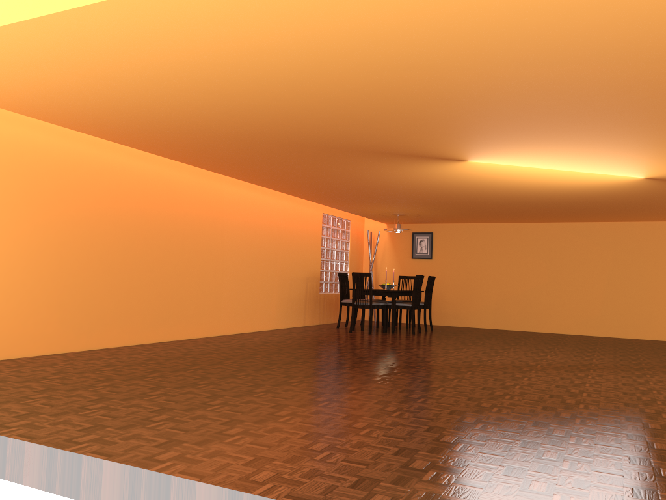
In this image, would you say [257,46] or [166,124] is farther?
[166,124]

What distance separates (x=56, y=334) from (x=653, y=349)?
6.53 m

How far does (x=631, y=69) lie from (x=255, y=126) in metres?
2.32

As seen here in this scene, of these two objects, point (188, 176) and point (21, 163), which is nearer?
point (21, 163)

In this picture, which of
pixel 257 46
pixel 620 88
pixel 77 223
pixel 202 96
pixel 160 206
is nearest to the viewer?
pixel 257 46

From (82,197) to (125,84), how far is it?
78.1 inches

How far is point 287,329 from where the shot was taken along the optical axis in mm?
7723

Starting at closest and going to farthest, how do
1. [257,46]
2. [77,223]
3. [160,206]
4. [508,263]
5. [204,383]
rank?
[257,46] < [204,383] < [77,223] < [160,206] < [508,263]

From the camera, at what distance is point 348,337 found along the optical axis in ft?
22.8

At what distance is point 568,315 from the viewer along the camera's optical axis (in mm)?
8810

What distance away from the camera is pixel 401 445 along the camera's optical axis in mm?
2395

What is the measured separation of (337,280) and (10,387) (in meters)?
6.47

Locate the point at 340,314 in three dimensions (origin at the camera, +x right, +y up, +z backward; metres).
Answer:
(0.11, -0.93, -8.24)

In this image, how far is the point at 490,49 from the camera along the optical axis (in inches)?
99.9

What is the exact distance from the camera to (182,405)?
299 cm

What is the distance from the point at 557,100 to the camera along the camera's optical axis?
3.19 meters

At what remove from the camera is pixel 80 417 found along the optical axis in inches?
104

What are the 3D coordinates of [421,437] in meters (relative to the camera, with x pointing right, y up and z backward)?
(0.39, -0.82, -2.53)

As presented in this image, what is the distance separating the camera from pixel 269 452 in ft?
7.33

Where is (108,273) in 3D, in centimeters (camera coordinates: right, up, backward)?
(-199, -21, -513)

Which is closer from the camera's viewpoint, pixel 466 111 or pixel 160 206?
pixel 466 111

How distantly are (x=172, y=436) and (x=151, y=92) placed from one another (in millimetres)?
1957

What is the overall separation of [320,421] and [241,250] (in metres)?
4.41
